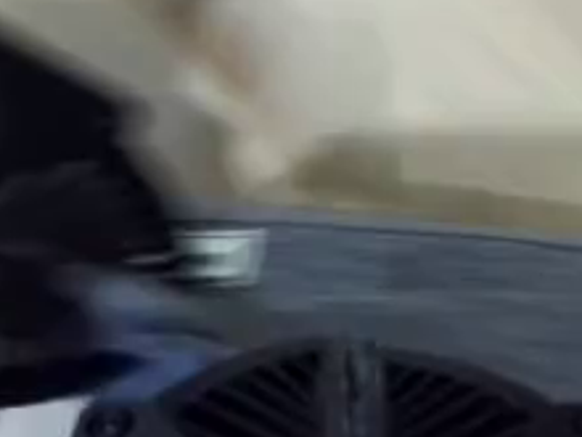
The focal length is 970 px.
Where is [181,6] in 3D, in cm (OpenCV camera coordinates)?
(-3.6, -7.0, 32.9)

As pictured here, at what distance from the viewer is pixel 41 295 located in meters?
0.229

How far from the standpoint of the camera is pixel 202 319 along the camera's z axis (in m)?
0.259

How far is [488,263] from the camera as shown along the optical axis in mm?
274

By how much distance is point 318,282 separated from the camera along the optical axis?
27.6 centimetres

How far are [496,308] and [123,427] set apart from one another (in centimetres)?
14.9

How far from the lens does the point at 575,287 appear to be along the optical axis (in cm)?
27.2

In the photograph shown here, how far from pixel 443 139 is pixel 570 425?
0.187 m

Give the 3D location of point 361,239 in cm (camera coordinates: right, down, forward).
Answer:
(2.0, 0.6, 27.8)

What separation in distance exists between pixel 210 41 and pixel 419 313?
0.121 meters

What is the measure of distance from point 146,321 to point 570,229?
0.148 m

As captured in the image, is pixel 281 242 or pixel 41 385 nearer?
pixel 41 385

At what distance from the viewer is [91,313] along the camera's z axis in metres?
0.239

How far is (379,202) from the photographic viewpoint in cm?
32.4

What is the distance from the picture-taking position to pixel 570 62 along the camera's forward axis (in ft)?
1.036

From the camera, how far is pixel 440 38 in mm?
320

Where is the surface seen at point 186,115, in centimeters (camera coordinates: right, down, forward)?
(-3.5, -3.4, 33.0)

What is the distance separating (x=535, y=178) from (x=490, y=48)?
45 mm

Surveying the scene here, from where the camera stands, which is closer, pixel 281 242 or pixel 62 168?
pixel 62 168

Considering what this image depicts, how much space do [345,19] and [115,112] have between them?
0.118m
